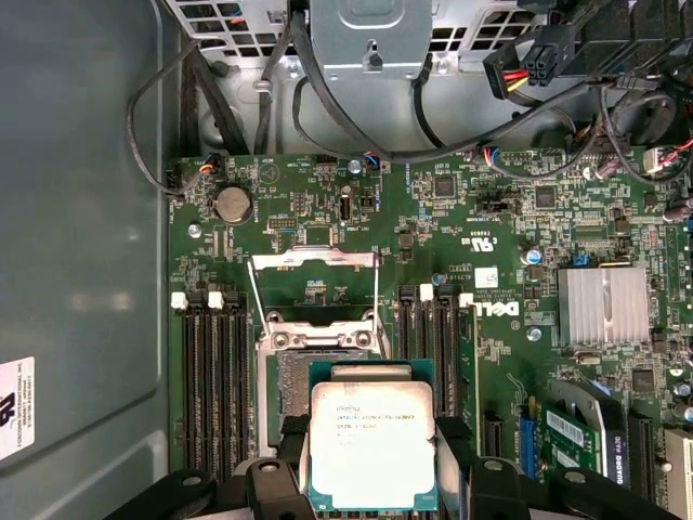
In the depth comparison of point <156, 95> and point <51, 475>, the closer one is point <51, 475>.
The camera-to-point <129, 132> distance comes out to 21.2 cm.
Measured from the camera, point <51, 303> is 15.7 cm away.
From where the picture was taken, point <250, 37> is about 24.0 cm away.
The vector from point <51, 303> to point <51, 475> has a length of 6.3 cm.
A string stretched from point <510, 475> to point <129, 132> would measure 21.8 cm.
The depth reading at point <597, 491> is 9.4 cm.
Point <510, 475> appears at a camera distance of 10.0 cm.
